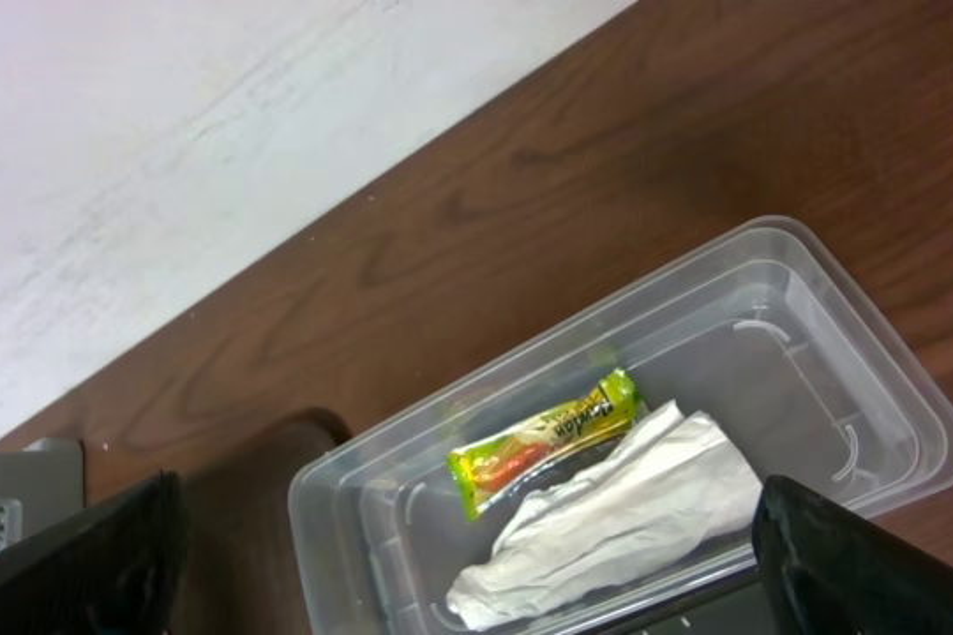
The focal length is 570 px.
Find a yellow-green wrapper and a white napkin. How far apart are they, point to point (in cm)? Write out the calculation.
Yellow-green wrapper: at (544, 443), depth ≈ 35.8 cm
White napkin: at (611, 519), depth ≈ 32.9 cm
Offset across the image ≈ 5.1 cm
Depth offset = 35.8 − 32.9 = 2.9 cm
Total distance = √(offset across the image² + depth offset²) = √(5.1² + 2.9²) = 5.9 cm
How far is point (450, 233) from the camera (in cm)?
48.0
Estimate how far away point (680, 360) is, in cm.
35.8
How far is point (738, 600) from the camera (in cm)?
30.2
